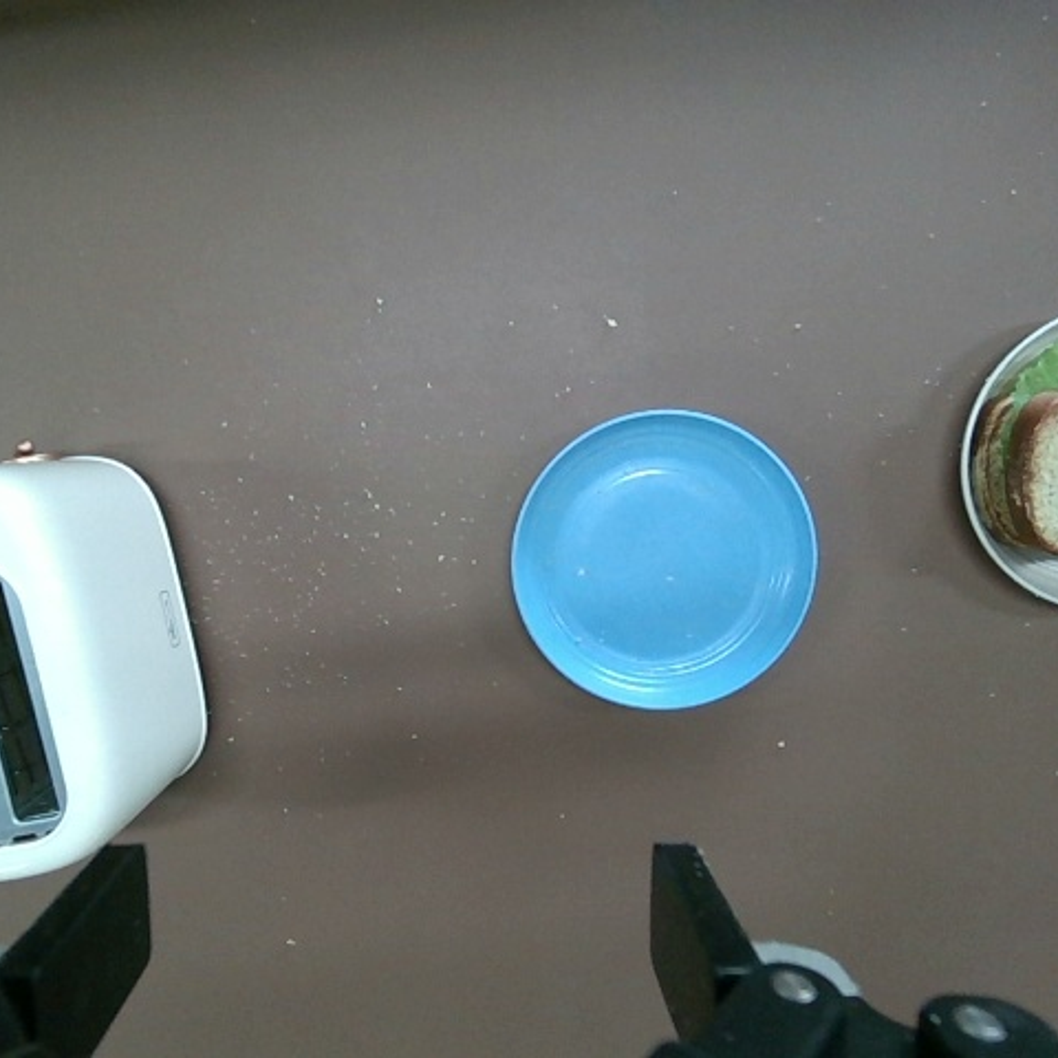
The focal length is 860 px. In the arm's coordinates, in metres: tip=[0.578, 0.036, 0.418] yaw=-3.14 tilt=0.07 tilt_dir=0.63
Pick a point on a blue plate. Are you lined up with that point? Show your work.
Blue plate: at (666, 534)
Spot straight below the gripper: (477, 549)
Offset right in the picture ~ 0.127 m
Offset up in the picture ~ 0.010 m
Picture right, in the arm's axes = (cos(yaw), sin(yaw)) = (cos(-3.14), sin(-3.14)) = (-1.000, -0.002)
Picture up, in the arm's axes = (-sin(yaw), cos(yaw)) = (0.002, -1.000)
Move = offset right * picture right + offset up * picture up = 0.127 * (-1.000, -0.002) + 0.010 * (0.002, -1.000) = (-0.127, -0.010) m
New position = tip + move = (0.578, 0.036) + (-0.127, -0.010) = (0.451, 0.026) m
Length of the move = sqrt((-0.127)**2 + (-0.010)**2) = 0.127 m
Lined up (within 0.02 m)? 0.127 >= 0.02, so no
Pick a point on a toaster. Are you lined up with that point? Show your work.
Toaster: at (5, 600)
Spot straight below the gripper: (477, 549)
Offset right in the picture ~ -0.251 m
Offset up in the picture ~ -0.006 m
Picture right, in the arm's axes = (cos(yaw), sin(yaw)) = (cos(-3.14), sin(-3.14)) = (-1.000, -0.002)
Picture up, in the arm's axes = (-sin(yaw), cos(yaw)) = (0.002, -1.000)
Move = offset right * picture right + offset up * picture up = -0.251 * (-1.000, -0.002) + (-0.006) * (0.002, -1.000) = (0.251, 0.007) m
New position = tip + move = (0.578, 0.036) + (0.251, 0.007) = (0.829, 0.043) m
Length of the move = sqrt(0.251**2 + 0.007**2) = 0.251 m
Lined up (within 0.02 m)? 0.251 >= 0.02, so no
